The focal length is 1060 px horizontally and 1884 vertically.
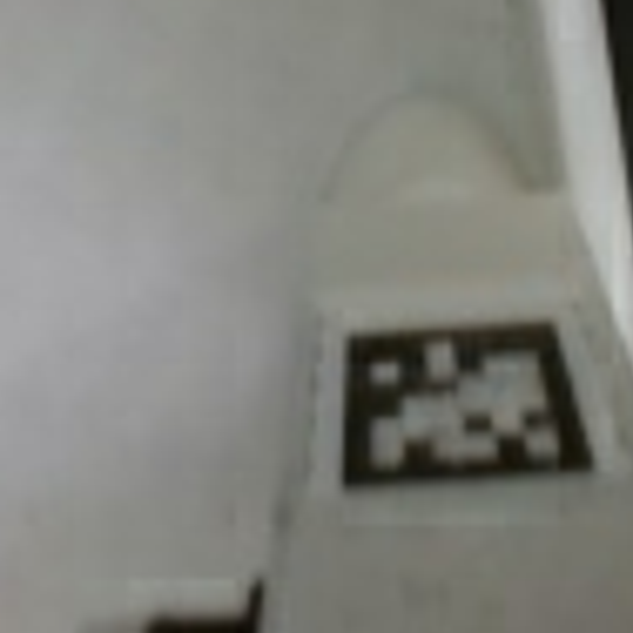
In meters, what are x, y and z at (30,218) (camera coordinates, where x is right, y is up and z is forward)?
(-0.039, 0.008, 0.150)

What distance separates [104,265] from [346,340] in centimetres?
7.0

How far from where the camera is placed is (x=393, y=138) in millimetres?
143

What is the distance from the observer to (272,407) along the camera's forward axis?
154mm

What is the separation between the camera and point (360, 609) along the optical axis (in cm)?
6.6

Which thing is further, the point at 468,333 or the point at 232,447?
the point at 232,447

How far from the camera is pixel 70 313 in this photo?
0.152 m

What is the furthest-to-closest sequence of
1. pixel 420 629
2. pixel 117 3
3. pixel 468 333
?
1. pixel 117 3
2. pixel 468 333
3. pixel 420 629

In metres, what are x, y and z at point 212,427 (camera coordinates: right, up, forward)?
(-0.015, -0.009, 0.155)

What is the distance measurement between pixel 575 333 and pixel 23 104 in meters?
0.087

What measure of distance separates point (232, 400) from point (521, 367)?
0.075 m

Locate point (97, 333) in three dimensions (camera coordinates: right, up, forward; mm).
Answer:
(-30, -1, 153)

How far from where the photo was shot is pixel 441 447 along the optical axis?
3.04 inches

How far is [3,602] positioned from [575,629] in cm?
11.5

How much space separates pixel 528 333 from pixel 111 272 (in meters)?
0.078

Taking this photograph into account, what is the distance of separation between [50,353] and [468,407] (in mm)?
88

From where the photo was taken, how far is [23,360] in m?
0.154

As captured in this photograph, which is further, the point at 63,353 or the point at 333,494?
the point at 63,353

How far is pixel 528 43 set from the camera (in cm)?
14.3

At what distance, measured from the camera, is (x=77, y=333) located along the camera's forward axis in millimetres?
153

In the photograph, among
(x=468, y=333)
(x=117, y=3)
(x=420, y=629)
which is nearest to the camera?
(x=420, y=629)

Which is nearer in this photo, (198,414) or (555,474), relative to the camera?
(555,474)

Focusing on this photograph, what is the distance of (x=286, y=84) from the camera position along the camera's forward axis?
0.145 metres
